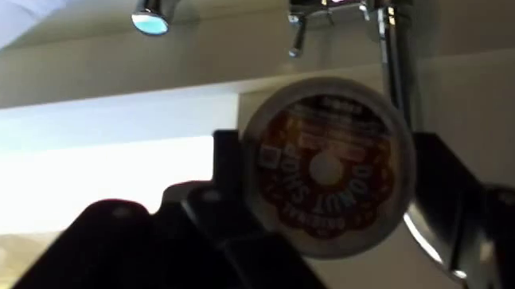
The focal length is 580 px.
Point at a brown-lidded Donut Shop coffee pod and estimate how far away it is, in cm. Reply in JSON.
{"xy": [327, 134], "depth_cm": 16.0}
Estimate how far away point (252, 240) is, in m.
0.10
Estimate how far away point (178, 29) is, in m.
0.71
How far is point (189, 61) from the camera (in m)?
0.67
